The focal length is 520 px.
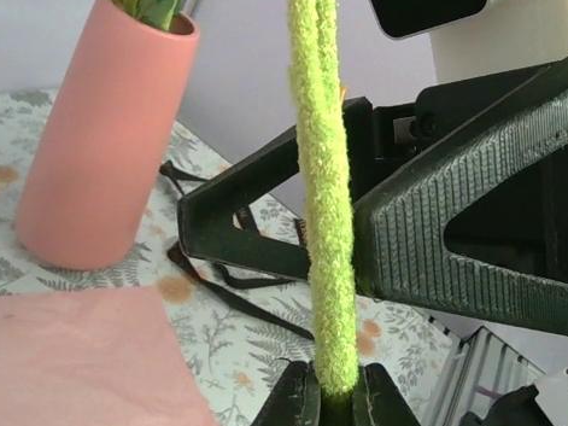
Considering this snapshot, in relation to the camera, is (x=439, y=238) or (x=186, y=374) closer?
(x=439, y=238)

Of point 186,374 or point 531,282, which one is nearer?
point 531,282

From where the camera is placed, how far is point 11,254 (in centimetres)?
54.9

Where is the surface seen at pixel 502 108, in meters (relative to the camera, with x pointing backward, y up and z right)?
(-0.096, 0.020, 0.042)

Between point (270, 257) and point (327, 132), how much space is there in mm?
75

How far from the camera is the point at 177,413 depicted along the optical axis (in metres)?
0.490

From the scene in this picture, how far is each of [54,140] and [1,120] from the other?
26.5 centimetres

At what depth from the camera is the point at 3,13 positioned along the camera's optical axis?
67.4 centimetres

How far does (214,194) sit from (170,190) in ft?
2.078

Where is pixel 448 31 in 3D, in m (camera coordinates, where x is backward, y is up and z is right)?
(-0.164, 0.059, 0.053)

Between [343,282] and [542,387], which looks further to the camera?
[542,387]

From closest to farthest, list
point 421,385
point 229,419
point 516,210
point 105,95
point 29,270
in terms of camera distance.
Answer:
point 516,210 → point 105,95 → point 229,419 → point 29,270 → point 421,385

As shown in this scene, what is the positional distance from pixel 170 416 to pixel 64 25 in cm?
56.7

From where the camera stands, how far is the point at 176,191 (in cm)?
75.5

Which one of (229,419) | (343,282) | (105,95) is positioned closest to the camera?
(343,282)

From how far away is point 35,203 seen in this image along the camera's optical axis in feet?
1.745

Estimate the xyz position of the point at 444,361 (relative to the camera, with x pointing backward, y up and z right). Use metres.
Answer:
(-0.731, -0.211, 0.230)

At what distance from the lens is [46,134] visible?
0.509 metres

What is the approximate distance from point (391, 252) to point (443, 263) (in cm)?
1.1

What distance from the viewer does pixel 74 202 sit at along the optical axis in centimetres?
51.4

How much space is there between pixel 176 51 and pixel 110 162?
0.399 feet

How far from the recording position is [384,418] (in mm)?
69

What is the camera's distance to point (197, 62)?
94.8 centimetres
